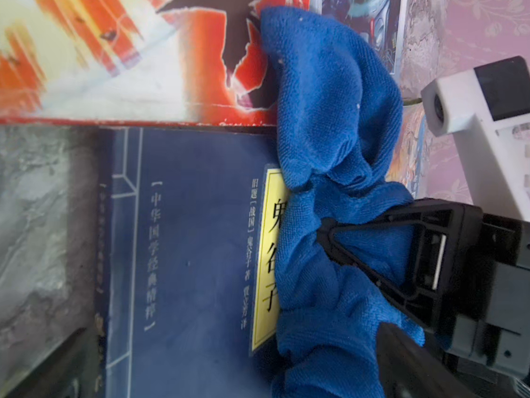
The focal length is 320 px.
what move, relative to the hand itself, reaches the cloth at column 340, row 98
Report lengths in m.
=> right: 0.049 / up: 0.044 / forward: 0.085
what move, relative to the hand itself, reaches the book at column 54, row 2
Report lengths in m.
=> left: 0.044 / up: 0.085 / forward: 0.021
